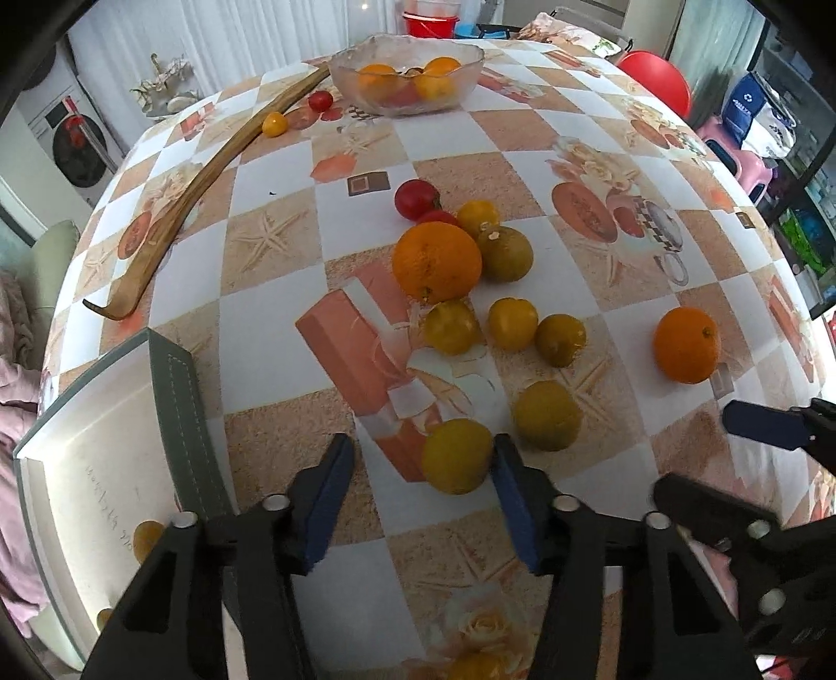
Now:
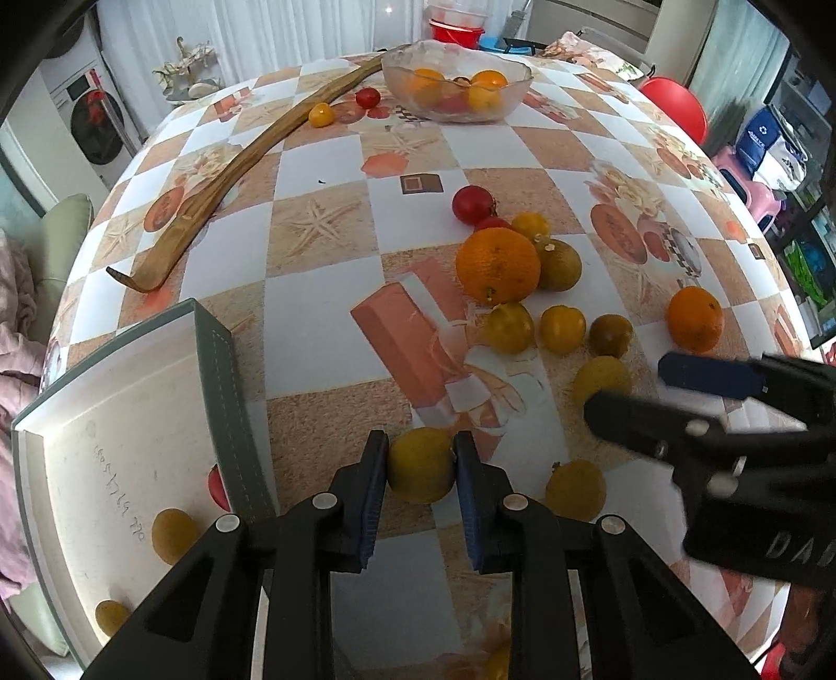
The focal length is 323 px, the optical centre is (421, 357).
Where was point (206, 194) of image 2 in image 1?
[169, 217]
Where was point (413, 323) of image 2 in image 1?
[355, 329]
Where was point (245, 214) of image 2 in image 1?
[204, 234]
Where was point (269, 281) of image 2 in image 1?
[224, 299]
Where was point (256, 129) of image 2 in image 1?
[216, 145]
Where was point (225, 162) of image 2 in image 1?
[187, 183]
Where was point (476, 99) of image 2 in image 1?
[424, 88]
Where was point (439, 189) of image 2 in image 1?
[386, 186]
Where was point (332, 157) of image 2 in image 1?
[283, 166]
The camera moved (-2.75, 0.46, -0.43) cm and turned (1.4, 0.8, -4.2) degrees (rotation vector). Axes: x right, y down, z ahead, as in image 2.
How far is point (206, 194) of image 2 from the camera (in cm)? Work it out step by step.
Same point in image 1: (169, 217)
Lens distortion: too large to triangulate
Estimated depth ≈ 17.5 cm
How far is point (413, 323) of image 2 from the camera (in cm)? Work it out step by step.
Same point in image 1: (355, 329)
Lens distortion: small
With the camera's turn undone = (355, 329) rotated by (-1.4, -0.8, 4.2) degrees = (352, 332)
Shift in x = 352 - 413 = -61 px
Pixels from centre = 352 - 421 = -69 px
Depth = (focal length · move right - pixels from centre · move ahead) / shift = (323 · (-2.75) - (-69) · (-0.43)) / (-61) = (-888.25 - 29.67) / (-61) = -917.92 / (-61) = 15.0 cm
